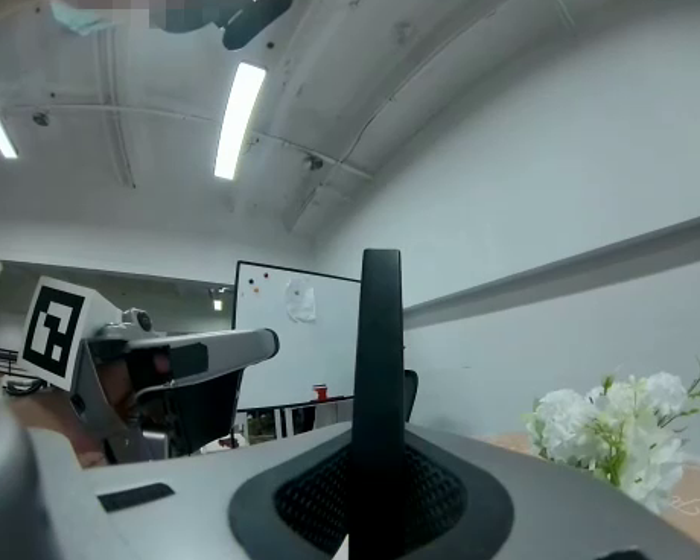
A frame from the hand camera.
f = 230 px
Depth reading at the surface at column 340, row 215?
2.95 m
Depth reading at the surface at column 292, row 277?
1.50 m
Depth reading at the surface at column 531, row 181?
0.97 m
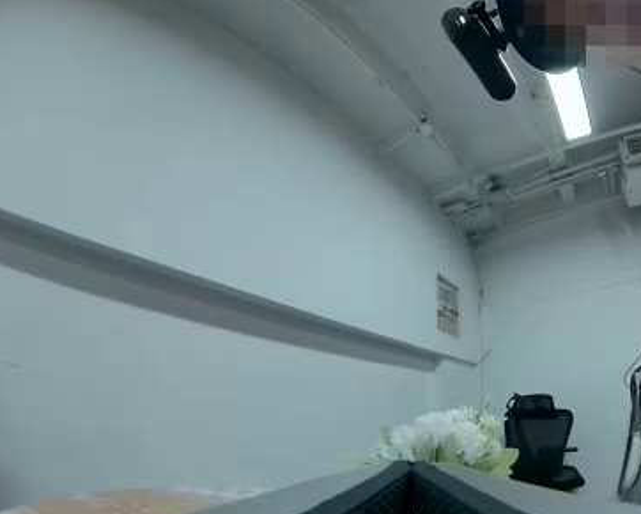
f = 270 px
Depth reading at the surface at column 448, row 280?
2.21 m
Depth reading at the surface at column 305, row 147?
1.66 m
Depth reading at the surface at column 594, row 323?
1.46 m
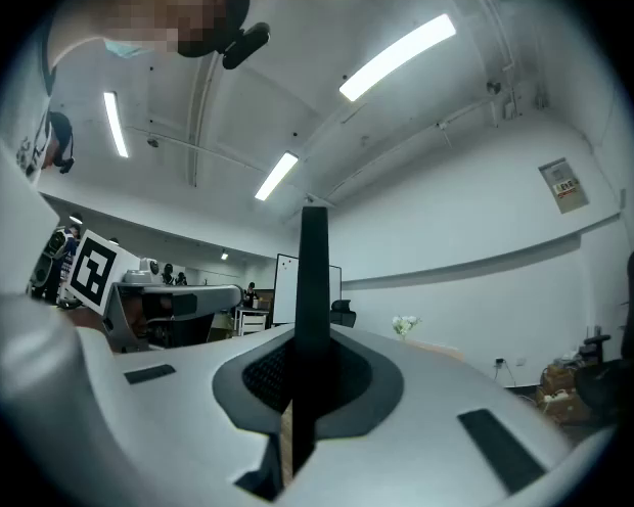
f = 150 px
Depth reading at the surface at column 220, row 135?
1.71 m
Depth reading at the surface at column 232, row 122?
1.55 m
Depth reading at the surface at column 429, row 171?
1.58 m
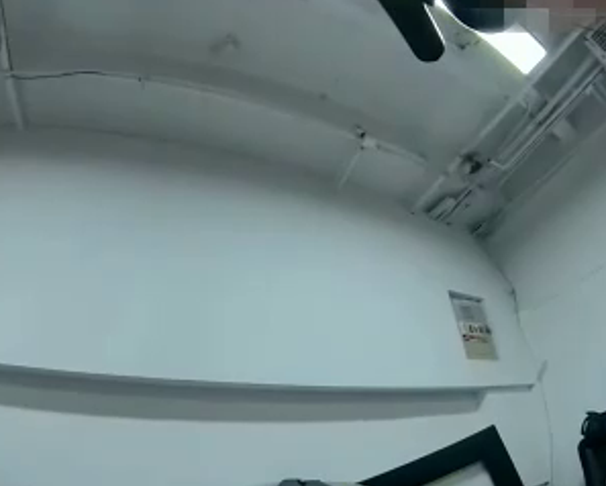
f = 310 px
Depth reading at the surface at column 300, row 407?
1.31 m
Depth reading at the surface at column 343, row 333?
1.54 m
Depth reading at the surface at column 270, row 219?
1.85 m
